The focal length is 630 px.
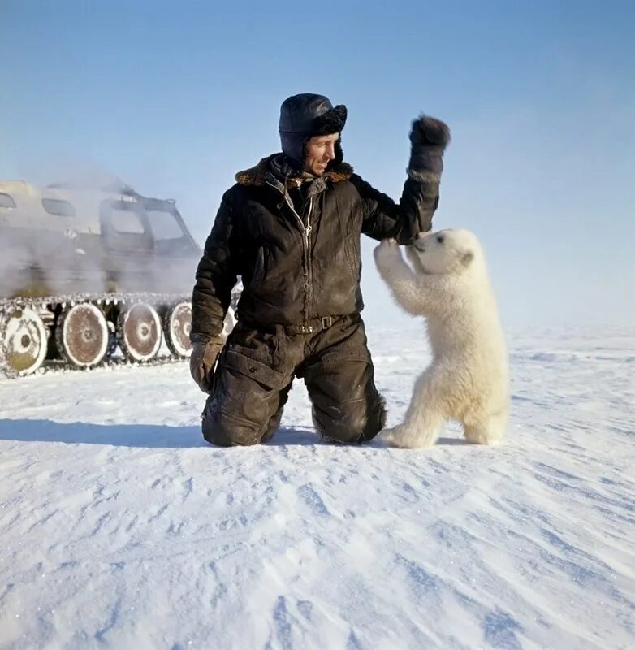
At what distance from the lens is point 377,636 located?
4.07ft

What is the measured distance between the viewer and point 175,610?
4.46ft

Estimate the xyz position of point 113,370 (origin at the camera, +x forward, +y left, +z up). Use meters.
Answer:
(7.96, 2.59, -0.57)

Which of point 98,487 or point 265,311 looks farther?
point 265,311

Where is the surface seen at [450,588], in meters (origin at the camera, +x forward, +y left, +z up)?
(1.42, -0.30, -0.60)

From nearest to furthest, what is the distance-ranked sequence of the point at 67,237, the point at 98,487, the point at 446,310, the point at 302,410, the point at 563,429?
the point at 98,487, the point at 446,310, the point at 563,429, the point at 302,410, the point at 67,237

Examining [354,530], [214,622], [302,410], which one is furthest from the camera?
[302,410]

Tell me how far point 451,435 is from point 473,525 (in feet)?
4.66

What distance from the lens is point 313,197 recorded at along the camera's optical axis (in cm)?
297

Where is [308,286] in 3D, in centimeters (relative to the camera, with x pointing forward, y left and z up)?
(292, 4, 18)

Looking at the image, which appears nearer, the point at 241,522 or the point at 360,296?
the point at 241,522

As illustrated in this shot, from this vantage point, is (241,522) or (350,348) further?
(350,348)

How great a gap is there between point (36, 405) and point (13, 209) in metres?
4.16

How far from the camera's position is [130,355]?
8375 mm

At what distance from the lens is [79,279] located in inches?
317

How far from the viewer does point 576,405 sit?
14.2 ft

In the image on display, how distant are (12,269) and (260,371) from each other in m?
5.59

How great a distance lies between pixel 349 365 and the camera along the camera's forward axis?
306cm

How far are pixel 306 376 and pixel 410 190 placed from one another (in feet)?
3.40

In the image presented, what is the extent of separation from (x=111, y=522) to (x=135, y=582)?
1.56 feet

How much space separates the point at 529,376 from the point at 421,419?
12.9 ft

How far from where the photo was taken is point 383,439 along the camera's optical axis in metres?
3.00

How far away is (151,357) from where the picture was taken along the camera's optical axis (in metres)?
8.70
